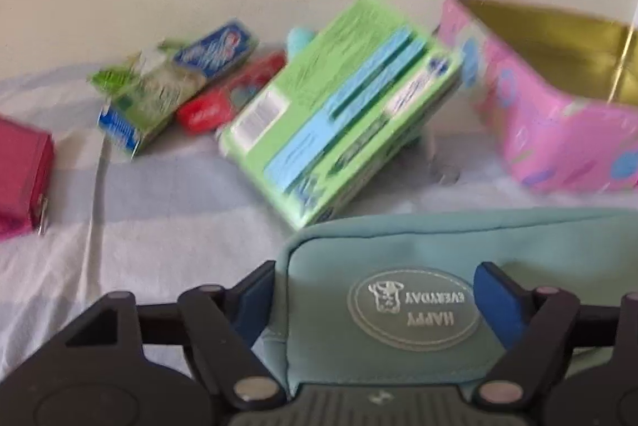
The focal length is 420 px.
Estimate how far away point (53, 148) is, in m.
0.25
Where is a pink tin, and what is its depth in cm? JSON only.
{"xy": [587, 104], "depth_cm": 23.3}
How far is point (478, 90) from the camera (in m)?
0.35
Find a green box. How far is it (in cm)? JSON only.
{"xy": [371, 79], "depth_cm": 21.4}
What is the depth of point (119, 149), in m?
0.26
